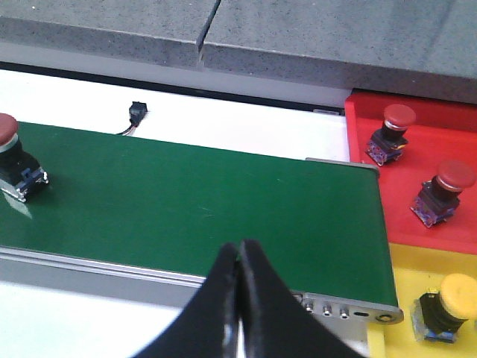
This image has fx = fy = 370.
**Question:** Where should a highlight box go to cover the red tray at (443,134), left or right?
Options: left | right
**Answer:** right

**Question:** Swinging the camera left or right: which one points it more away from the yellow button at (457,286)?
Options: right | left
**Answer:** left

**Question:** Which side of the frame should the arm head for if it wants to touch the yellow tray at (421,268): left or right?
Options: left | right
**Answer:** right

